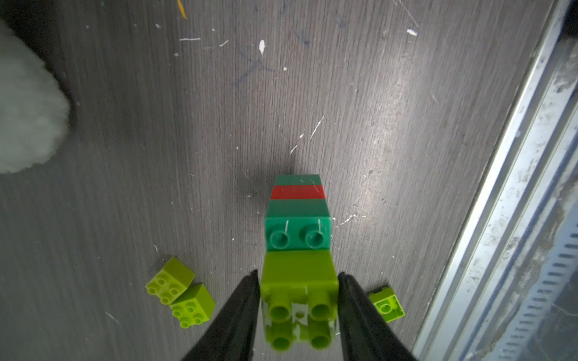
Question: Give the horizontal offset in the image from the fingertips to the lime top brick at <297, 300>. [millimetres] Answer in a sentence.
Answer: It comes to 1 mm to the right.

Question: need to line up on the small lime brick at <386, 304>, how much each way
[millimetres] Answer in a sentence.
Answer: Move 99 mm to the right and 130 mm down to align with the small lime brick at <386, 304>.

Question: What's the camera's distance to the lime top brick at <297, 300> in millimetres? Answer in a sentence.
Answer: That's 81 mm.

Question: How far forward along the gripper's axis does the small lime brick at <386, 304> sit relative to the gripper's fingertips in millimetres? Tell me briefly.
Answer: Close to 74 mm.

